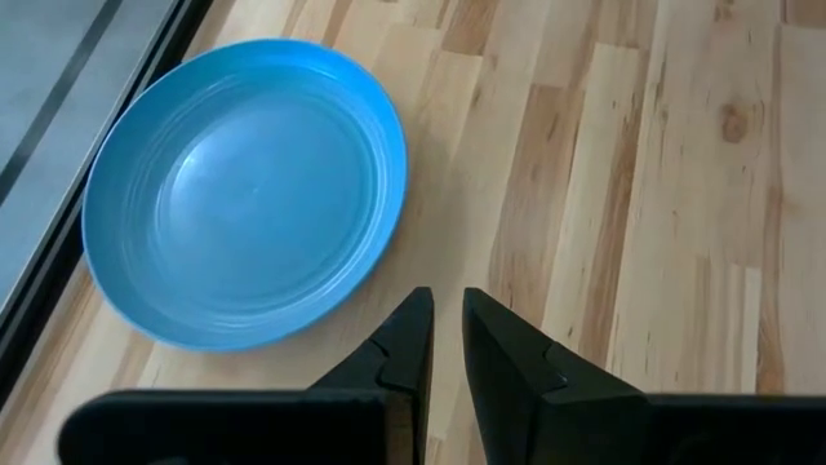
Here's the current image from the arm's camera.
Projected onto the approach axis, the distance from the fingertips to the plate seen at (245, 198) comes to 22.4 cm.
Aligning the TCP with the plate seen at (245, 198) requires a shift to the left.
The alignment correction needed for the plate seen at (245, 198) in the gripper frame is 14.6 cm to the left and 2.9 cm down.
